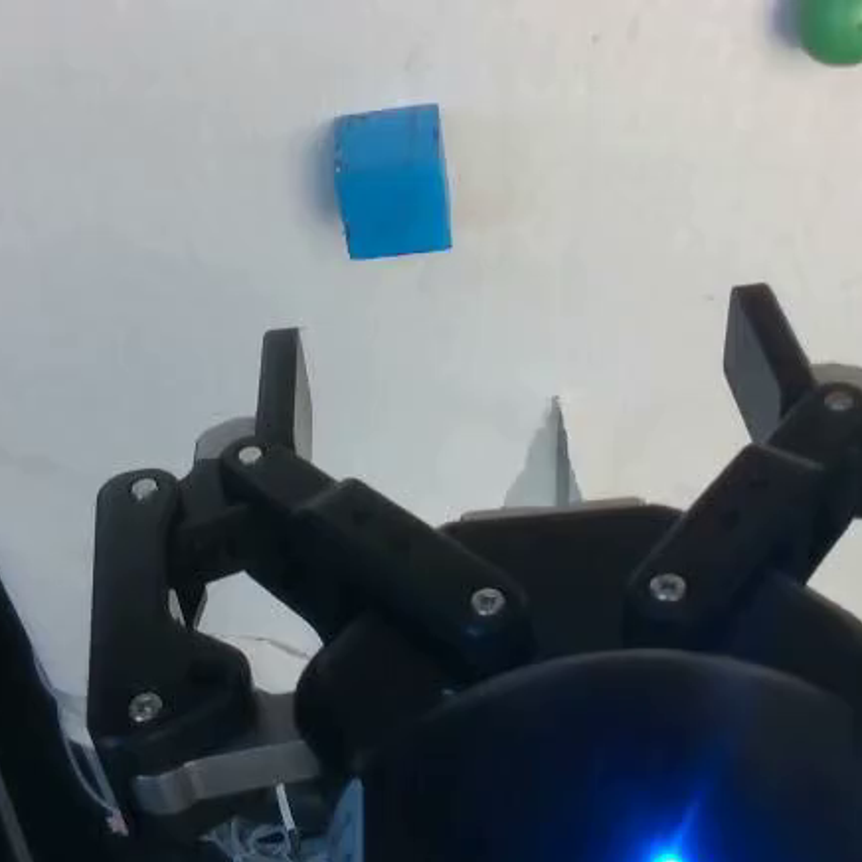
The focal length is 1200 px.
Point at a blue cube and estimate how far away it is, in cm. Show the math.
Location: (390, 153)
Endpoints: (382, 112), (399, 253)
Size in pixels = sqrt((399 - 382)^2 + (253 - 112)^2) = 142 px
Actual size: about 6.6 cm
Depth = focal length * actual size / size in pixels = 1200 * 6.6 / 142 = 55.8 cm
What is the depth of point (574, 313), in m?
0.653
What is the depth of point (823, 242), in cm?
61.7
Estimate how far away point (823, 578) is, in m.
0.809
